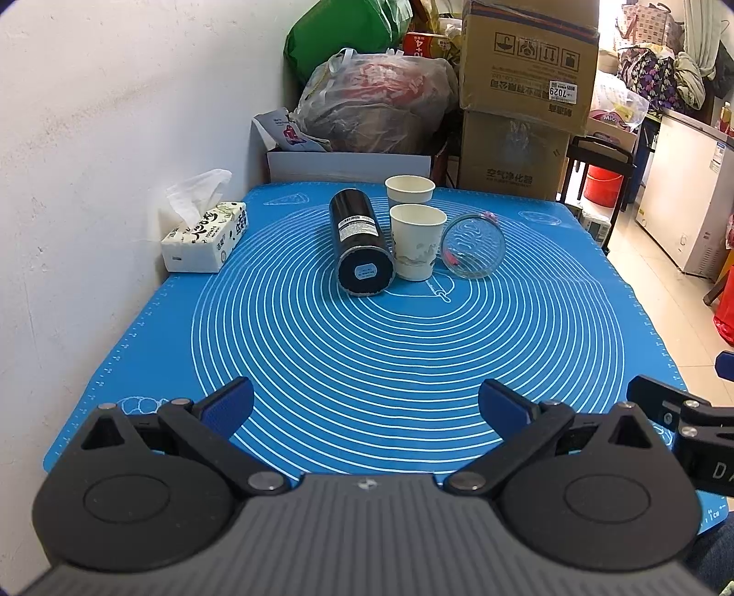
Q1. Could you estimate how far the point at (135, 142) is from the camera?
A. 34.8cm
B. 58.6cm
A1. A.

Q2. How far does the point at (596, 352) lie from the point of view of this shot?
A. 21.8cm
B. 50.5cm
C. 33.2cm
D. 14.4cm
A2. C.

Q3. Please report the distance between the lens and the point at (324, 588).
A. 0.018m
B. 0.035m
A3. B.

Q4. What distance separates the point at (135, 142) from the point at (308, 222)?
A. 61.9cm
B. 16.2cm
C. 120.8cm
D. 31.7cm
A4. D.

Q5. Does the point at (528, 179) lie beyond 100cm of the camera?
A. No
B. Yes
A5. A.

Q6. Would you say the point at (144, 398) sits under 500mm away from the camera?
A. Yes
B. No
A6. A.

